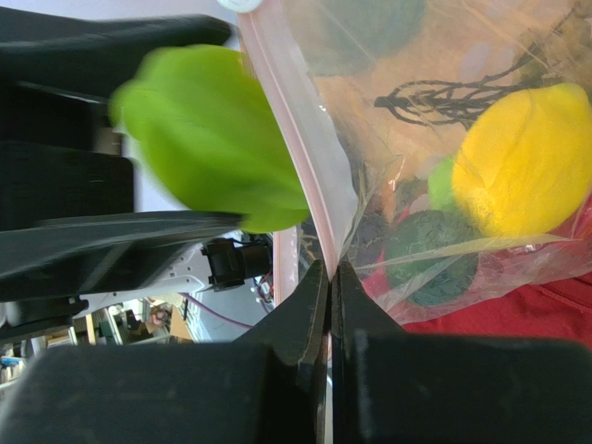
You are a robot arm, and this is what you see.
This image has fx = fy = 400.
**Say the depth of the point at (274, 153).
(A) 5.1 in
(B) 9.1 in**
A

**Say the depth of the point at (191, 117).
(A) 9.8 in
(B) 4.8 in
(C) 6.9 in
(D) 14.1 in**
B

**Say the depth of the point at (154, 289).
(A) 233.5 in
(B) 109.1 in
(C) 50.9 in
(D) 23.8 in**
D

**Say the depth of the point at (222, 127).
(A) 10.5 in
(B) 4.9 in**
B

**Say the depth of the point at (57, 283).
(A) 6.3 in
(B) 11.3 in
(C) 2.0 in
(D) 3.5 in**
A

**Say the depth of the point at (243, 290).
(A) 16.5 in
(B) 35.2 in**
B

